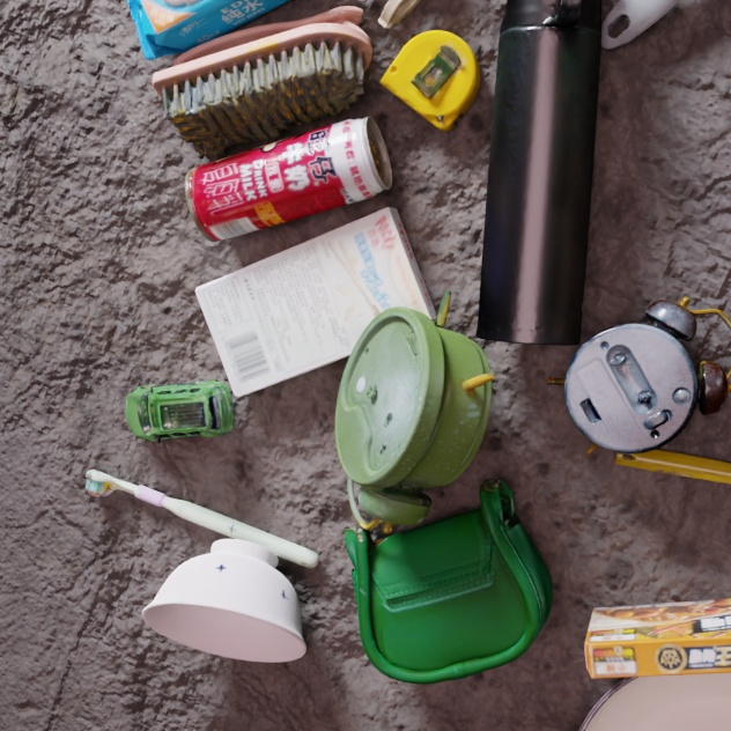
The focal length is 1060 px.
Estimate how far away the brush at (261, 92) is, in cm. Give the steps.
Edges: (166, 114), (372, 45)
Physical size across the view ≈ 14.6 cm
Apparent size = sqrt((372 - 166)^2 + (114 - 45)^2) = 217 px
Distance from the camera = focal length * physical size / apparent size = 1060 * 14.6 / 217 = 71.3 cm
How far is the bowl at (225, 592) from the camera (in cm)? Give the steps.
Edges: (142, 610), (300, 610)
Physical size across the view ≈ 11.3 cm
Apparent size = 300 - 142 = 158 px
Distance from the camera = focal length * physical size / apparent size = 1060 * 11.3 / 158 = 75.8 cm
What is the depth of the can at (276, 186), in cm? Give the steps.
Edges: (191, 209), (387, 149)
Physical size across the view ≈ 14.0 cm
Apparent size = sqrt((387 - 191)^2 + (209 - 149)^2) = 205 px
Distance from the camera = focal length * physical size / apparent size = 1060 * 14.0 / 205 = 72.4 cm
